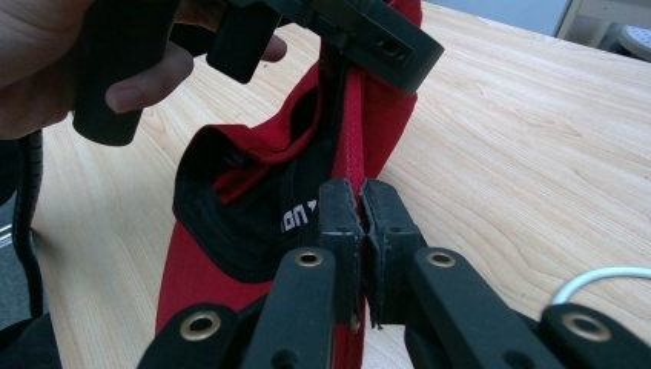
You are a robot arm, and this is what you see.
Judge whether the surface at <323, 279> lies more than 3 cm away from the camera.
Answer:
Yep
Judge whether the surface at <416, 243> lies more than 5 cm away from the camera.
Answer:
Yep
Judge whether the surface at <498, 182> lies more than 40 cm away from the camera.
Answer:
Nope
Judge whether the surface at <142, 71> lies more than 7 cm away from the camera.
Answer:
Yep
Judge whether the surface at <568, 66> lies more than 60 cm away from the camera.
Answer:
Nope
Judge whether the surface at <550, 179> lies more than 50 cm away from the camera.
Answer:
Nope
